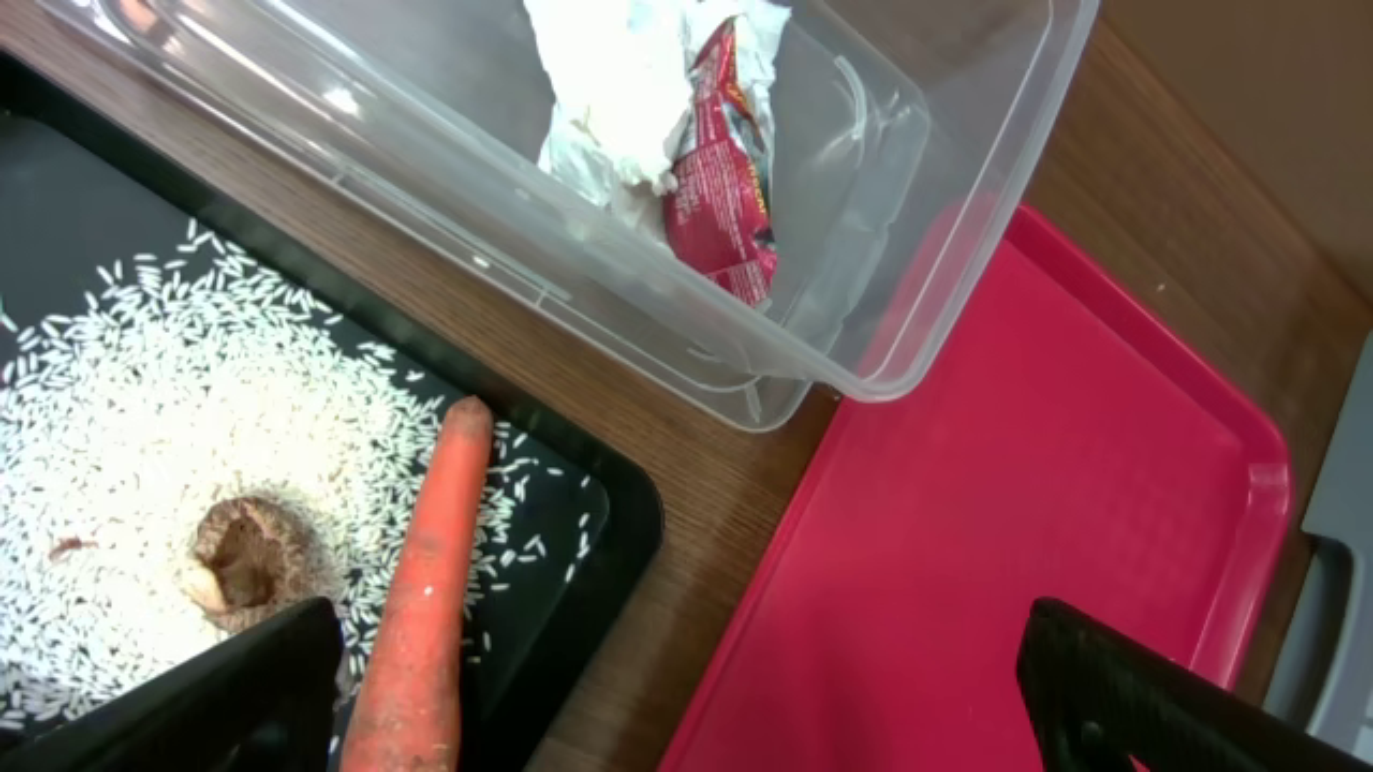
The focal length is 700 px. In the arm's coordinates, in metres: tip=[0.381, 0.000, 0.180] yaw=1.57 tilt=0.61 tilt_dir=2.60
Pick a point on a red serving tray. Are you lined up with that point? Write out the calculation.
Red serving tray: at (1069, 474)
Spot straight below the gripper: (519, 499)
Gap right in the picture ≈ 0.287 m
Gap up in the picture ≈ 0.005 m
Picture right, in the arm's axes = (cos(yaw), sin(yaw)) = (cos(1.57), sin(1.57)) = (0.001, 1.000)
Picture up, in the arm's axes = (-sin(yaw), cos(yaw)) = (-1.000, 0.001)
Move = gap right × picture right + gap up × picture up = 0.287 × (0.001, 1.000) + 0.005 × (-1.000, 0.001) = (-0.005, 0.287) m
New position = tip + move = (0.381, 0.000) + (-0.005, 0.287) = (0.376, 0.287) m
Distance to move = √((-0.005)² + 0.287²) = 0.287 m
Lined up (within 0.02 m)? 0.287 ≥ 0.02, so no
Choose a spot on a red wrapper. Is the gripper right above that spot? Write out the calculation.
Red wrapper: at (717, 215)
Spot straight below the gripper: (519, 499)
Gap right in the picture ≈ 0.060 m
Gap up in the picture ≈ 0.104 m
Picture right, in the arm's axes = (cos(yaw), sin(yaw)) = (cos(1.57), sin(1.57)) = (0.001, 1.000)
Picture up, in the arm's axes = (-sin(yaw), cos(yaw)) = (-1.000, 0.001)
Move = gap right × picture right + gap up × picture up = 0.060 × (0.001, 1.000) + 0.104 × (-1.000, 0.001) = (-0.104, 0.060) m
New position = tip + move = (0.381, 0.000) + (-0.104, 0.060) = (0.277, 0.060) m
Distance to move = √((-0.104)² + 0.060²) = 0.120 m
Lined up (within 0.02 m)? 0.120 ≥ 0.02, so no
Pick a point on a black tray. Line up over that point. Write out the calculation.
Black tray: at (97, 196)
Spot straight below the gripper: (519, 499)
Gap right in the picture ≈ -0.140 m
Gap up in the picture ≈ 0.104 m
Picture right, in the arm's axes = (cos(yaw), sin(yaw)) = (cos(1.57), sin(1.57)) = (0.001, 1.000)
Picture up, in the arm's axes = (-sin(yaw), cos(yaw)) = (-1.000, 0.001)
Move = gap right × picture right + gap up × picture up = -0.140 × (0.001, 1.000) + 0.104 × (-1.000, 0.001) = (-0.104, -0.140) m
New position = tip + move = (0.381, 0.000) + (-0.104, -0.140) = (0.277, -0.140) m
Distance to move = √((-0.104)² + (-0.140)²) = 0.174 m
Already lined up (within 0.02 m)? 0.174 ≥ 0.02, so no
